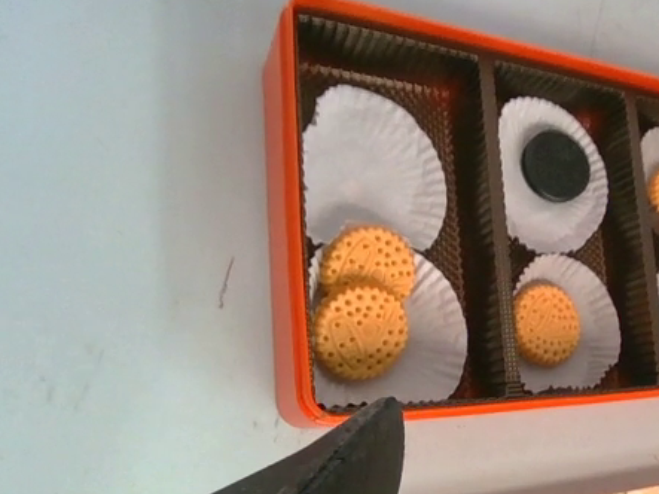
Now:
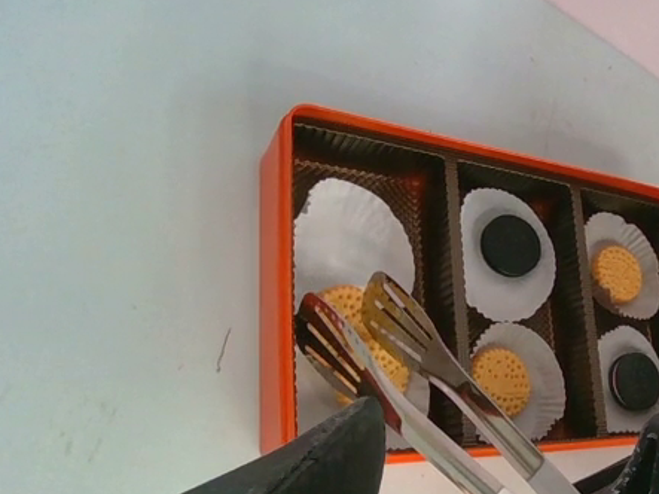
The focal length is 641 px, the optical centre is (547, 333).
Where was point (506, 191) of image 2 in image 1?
[550, 101]
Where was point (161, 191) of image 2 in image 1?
[148, 98]
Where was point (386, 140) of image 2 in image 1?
[407, 36]
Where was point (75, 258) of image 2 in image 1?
[49, 176]
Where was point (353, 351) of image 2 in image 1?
moved
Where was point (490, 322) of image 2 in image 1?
[534, 254]
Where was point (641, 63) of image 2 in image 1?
out of view
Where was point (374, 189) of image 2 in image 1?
[396, 99]
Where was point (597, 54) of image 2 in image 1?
out of view
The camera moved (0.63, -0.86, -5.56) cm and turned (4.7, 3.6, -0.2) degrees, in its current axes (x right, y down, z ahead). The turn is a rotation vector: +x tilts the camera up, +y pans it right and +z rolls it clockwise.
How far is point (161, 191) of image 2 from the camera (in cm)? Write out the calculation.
Match in image 1: (148, 98)
Lens distortion: small
With the camera's turn undone = (148, 98) rotated by (-4.7, -3.6, 0.2) degrees = (102, 146)
Shift in x = 102 - 161 = -59 px
Pixels from centre = 102 - 547 = -445 px
Depth = (focal length × move right - pixels from centre × move ahead) / shift = (641 × 0.63 - (-445) × (-5.56)) / (-59) = (403.83 - 2474.2) / (-59) = -2070.37 / (-59) = 35.1 cm
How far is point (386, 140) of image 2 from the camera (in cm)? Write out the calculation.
Match in image 1: (407, 36)
Lens distortion: small
With the camera's turn undone = (407, 36) rotated by (-4.7, -3.6, 0.2) degrees = (371, 93)
Shift in y = 93 - 140 = -47 px
Pixels from centre = 93 - 333 = -240 px
Depth = (focal length × move down - pixels from centre × move ahead) / shift = (641 × (-0.86) - (-240) × (-5.56)) / (-47) = (-551.26 - 1334.4) / (-47) = -1885.66 / (-47) = 40.1 cm
